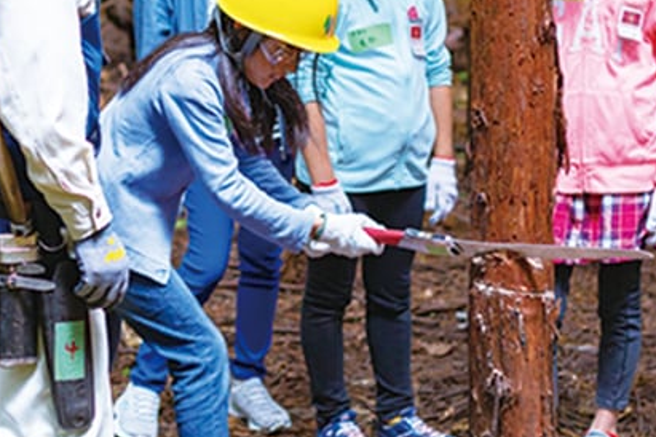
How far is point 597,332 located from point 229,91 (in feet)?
8.27

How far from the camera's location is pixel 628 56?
369cm

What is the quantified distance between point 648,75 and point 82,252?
73.4 inches

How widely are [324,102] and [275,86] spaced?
45 cm

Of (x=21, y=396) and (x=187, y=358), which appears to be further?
(x=187, y=358)

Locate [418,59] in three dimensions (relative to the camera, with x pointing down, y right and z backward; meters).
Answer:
(-0.53, 0.30, -4.02)

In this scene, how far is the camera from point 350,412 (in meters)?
4.13

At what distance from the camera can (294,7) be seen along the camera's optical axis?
129 inches

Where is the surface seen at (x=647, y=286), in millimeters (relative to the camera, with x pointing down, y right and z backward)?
(319, 1506, -5734)

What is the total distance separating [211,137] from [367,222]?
50 centimetres

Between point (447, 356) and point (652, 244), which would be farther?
point (447, 356)

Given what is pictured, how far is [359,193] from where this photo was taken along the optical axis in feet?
12.8

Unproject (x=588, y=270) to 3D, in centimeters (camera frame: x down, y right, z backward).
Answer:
(26, 131, -614)

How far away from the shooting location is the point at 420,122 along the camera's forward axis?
394cm

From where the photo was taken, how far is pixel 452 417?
4.37 m

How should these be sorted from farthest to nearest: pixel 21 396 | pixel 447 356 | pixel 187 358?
pixel 447 356
pixel 187 358
pixel 21 396

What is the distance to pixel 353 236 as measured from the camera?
3.30 m

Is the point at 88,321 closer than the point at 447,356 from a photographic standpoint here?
Yes

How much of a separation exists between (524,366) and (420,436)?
1016mm

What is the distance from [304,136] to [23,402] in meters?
1.21

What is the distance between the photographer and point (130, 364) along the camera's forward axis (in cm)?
504

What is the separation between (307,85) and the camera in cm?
392

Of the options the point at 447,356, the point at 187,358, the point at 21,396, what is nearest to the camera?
the point at 21,396
